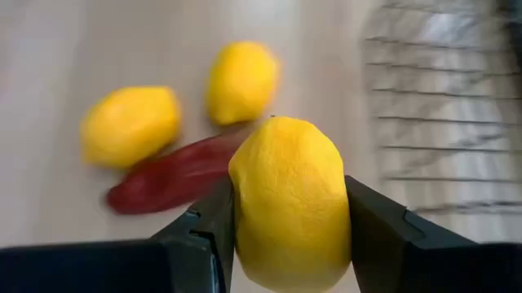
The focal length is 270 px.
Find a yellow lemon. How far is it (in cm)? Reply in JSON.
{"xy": [245, 69], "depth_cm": 18.3}
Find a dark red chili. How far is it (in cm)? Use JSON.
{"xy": [174, 178], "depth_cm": 17.4}
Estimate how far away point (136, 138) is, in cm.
16.6
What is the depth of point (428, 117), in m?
0.254
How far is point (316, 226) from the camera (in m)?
0.087
